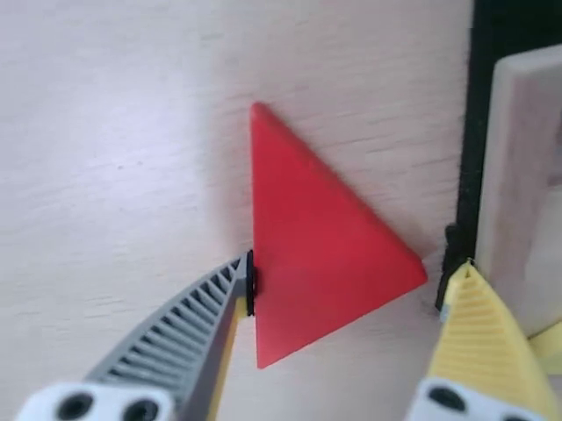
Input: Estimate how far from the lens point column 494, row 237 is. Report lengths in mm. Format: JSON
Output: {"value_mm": 100}
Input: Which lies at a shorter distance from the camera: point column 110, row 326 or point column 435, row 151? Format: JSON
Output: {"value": "point column 435, row 151"}
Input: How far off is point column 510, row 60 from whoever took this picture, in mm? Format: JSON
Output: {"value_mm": 77}
